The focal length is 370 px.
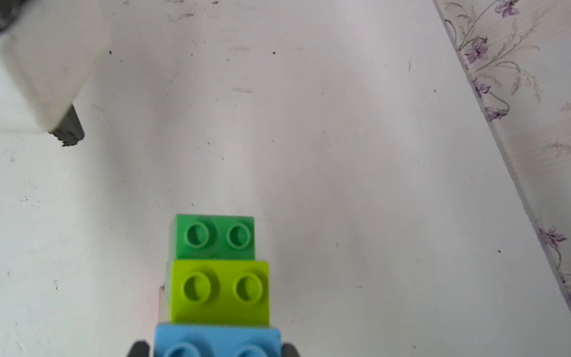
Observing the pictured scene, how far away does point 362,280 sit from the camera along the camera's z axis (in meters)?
0.312

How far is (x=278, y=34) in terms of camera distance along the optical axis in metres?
0.332

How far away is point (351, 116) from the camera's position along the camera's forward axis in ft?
1.119

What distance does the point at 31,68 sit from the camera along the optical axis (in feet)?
0.187

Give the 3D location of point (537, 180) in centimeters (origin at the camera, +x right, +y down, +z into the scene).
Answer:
(23.2, 0.0, 40.8)

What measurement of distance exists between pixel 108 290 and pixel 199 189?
0.093 metres

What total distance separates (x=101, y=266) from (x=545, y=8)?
42.0 cm

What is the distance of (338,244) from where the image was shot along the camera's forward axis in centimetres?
31.0

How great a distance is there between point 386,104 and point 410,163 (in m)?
0.053

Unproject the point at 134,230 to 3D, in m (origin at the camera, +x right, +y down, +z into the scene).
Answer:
(-0.110, 0.035, 0.253)

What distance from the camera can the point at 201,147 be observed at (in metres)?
0.284

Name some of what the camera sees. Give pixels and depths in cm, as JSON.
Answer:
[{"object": "lime brick", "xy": [219, 290], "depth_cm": 9.1}]

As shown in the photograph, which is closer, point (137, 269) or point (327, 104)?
point (137, 269)

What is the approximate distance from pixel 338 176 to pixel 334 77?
0.086 m

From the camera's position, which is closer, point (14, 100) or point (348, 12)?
point (14, 100)

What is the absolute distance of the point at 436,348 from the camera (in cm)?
32.3

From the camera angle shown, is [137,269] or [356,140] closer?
[137,269]

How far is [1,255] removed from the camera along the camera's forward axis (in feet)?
0.710
